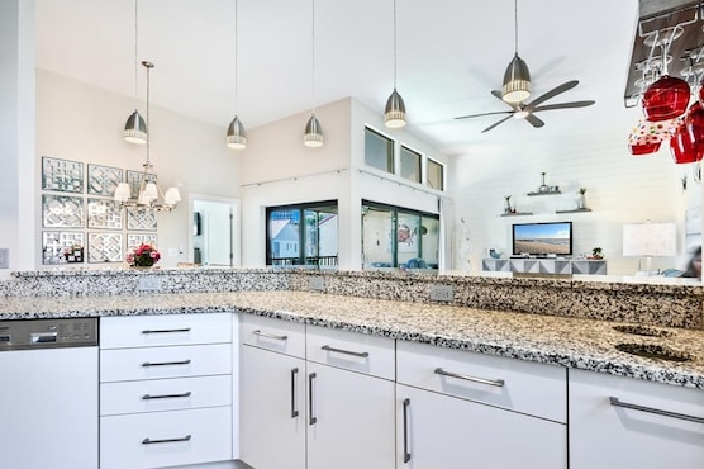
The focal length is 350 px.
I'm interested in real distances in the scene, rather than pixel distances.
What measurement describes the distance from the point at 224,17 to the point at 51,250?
320 centimetres

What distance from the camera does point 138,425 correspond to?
169 centimetres

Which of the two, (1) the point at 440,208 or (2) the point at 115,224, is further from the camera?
(1) the point at 440,208

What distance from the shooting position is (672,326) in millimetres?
1235

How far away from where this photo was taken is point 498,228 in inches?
273

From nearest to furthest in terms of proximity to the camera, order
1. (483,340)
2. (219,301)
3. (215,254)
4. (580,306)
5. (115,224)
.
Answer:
1. (483,340)
2. (580,306)
3. (219,301)
4. (115,224)
5. (215,254)

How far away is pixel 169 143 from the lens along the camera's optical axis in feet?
16.8

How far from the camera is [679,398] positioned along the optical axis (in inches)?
31.0

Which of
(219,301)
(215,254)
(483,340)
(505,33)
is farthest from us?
(215,254)

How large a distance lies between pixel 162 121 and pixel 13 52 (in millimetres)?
2896

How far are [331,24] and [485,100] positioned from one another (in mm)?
2518

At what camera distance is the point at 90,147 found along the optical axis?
4.38m

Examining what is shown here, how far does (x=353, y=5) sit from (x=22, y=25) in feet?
7.40

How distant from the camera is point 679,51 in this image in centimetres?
101

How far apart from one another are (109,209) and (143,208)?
1.38 ft

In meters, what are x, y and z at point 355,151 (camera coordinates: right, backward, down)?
(0.05, -4.64, -1.08)

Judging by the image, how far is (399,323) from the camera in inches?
52.3

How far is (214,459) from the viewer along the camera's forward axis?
1.75 metres

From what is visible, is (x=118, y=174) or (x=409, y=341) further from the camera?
(x=118, y=174)

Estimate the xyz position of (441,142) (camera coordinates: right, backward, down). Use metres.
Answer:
(1.70, -6.72, -1.73)

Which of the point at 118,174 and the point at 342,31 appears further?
the point at 118,174

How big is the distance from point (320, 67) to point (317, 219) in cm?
201

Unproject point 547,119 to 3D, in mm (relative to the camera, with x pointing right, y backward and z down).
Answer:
(3069, -5510, -1787)
